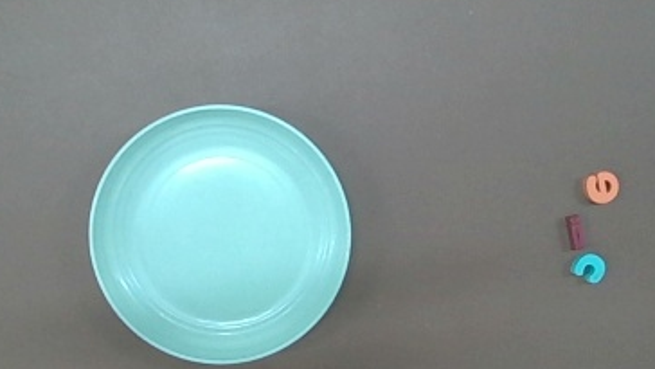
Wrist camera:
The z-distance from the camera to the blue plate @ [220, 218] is 547 millimeters.
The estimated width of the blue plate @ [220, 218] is 197 millimeters.
